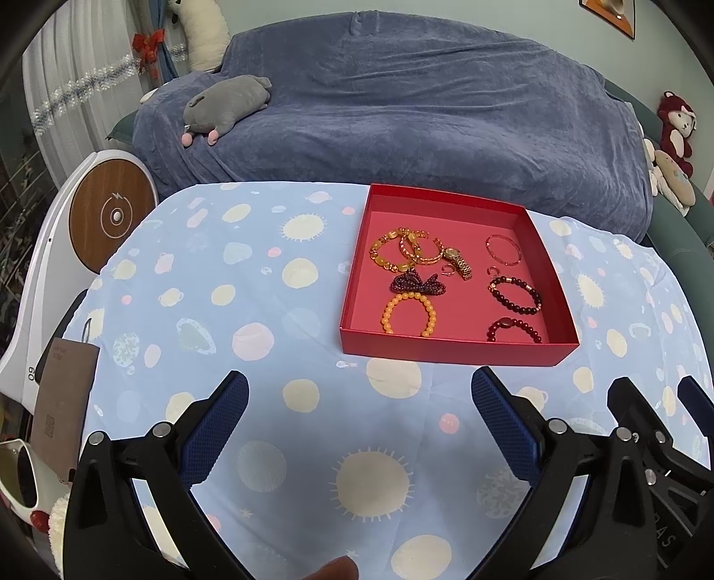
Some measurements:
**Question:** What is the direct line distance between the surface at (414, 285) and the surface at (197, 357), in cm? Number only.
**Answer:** 25.7

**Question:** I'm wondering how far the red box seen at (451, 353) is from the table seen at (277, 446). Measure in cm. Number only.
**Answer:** 17.7

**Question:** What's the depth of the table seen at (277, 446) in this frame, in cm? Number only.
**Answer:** 20.6

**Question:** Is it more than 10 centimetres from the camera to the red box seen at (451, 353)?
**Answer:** yes

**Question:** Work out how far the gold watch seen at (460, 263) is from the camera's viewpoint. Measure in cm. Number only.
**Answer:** 32.6

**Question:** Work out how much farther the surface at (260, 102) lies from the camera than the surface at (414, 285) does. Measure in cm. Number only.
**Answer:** 64.2

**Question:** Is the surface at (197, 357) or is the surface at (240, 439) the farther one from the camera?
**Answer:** surface at (197, 357)

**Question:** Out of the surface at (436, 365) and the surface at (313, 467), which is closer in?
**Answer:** surface at (313, 467)

